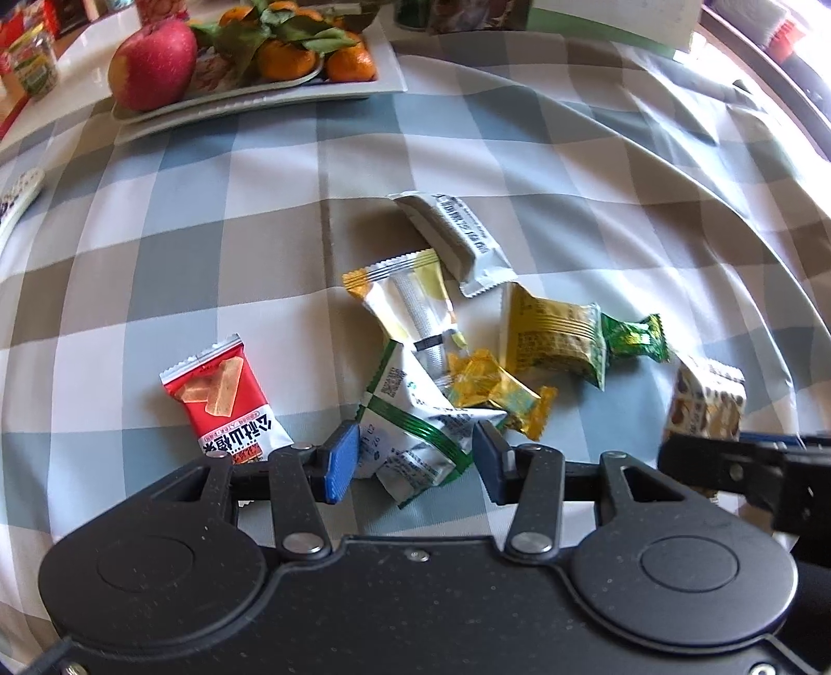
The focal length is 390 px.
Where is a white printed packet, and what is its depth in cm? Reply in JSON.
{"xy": [451, 228], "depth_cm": 20.3}
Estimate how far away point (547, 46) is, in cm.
28.8
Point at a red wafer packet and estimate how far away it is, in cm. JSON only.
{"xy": [220, 394], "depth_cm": 16.6}
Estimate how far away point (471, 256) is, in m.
0.199
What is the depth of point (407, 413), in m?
0.146
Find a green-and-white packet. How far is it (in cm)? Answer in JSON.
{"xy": [414, 436], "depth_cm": 14.3}
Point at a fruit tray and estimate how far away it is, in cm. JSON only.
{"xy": [136, 125], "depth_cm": 21.3}
